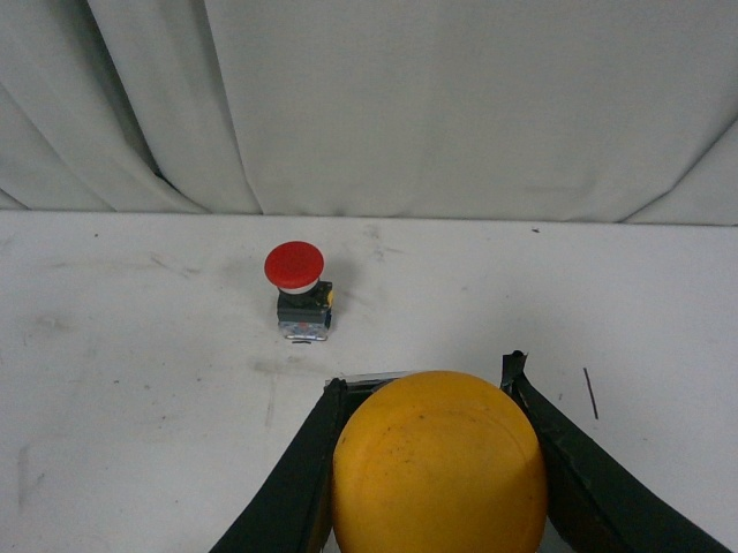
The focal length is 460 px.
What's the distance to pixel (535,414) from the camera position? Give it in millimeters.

Close to 84 mm.

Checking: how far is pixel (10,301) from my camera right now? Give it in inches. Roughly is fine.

The camera is 15 in from pixel (10,301).

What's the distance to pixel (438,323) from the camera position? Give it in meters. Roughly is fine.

Depth: 0.36 m.

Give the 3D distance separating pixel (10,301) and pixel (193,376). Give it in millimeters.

roughly 184 mm

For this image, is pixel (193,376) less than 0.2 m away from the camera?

no

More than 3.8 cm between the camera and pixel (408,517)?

yes

